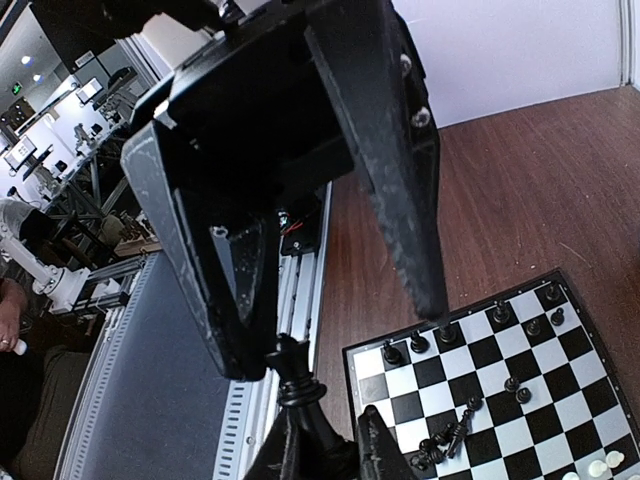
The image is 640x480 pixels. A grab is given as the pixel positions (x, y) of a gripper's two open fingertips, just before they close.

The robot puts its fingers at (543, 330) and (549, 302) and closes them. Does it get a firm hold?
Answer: No

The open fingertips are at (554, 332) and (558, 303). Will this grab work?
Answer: Yes

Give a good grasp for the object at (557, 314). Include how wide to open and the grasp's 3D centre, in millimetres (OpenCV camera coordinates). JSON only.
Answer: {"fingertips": [[553, 330], [560, 306]], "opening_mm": 30, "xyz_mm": [244, 85, 293]}

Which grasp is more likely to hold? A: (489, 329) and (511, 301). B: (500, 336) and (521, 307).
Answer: A

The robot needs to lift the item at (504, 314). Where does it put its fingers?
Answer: [[485, 336], [515, 294]]

